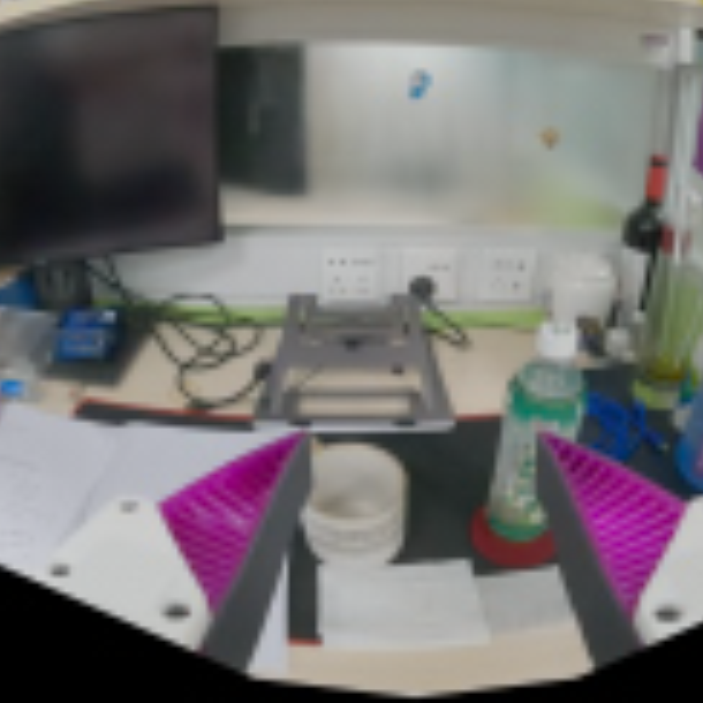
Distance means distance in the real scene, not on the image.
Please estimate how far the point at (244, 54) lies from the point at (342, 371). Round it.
45 centimetres
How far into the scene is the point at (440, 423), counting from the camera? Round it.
56 centimetres
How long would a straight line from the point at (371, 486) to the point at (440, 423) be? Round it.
15 centimetres
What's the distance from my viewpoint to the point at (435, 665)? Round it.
33 centimetres
